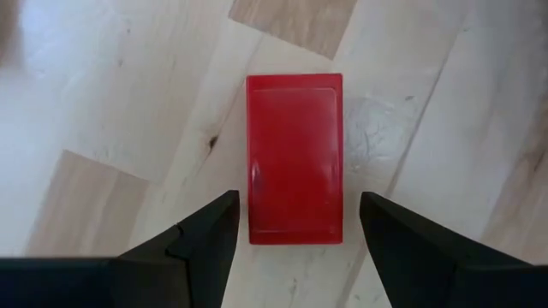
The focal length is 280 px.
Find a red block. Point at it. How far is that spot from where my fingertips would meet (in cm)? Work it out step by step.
Where the fingertips would meet: at (301, 202), depth ≈ 10.9 cm
Red block: at (294, 158), depth ≈ 9.9 cm
Ahead = object depth - fingertip depth = 9.9 - 10.9 = -1.0 cm
Right of the fingertips ≈ -0.3 cm
Down from the fingertips ≈ -1.7 cm
Straight-line distance = √(ahead² + right² + down²) = √((-1.0)² + (-0.3)² + (-1.7)²) = 2.0 cm
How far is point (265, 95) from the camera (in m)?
0.10
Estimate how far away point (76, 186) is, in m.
0.12
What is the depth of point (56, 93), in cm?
11.3
